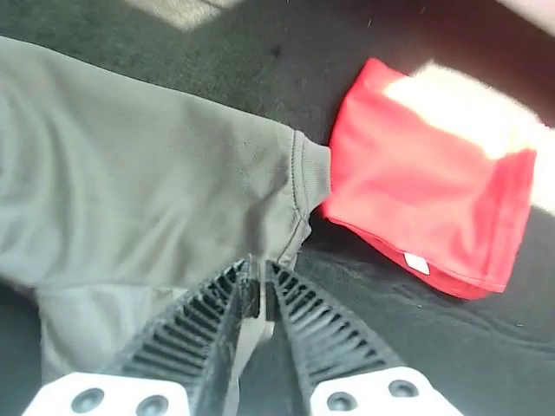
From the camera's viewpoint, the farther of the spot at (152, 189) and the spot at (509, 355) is the spot at (509, 355).
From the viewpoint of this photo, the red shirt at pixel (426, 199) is 31cm away.
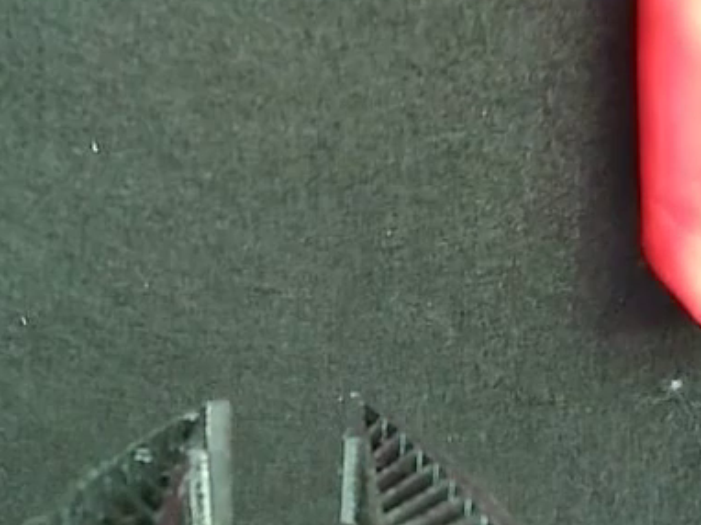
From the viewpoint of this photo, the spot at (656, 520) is 23cm away.
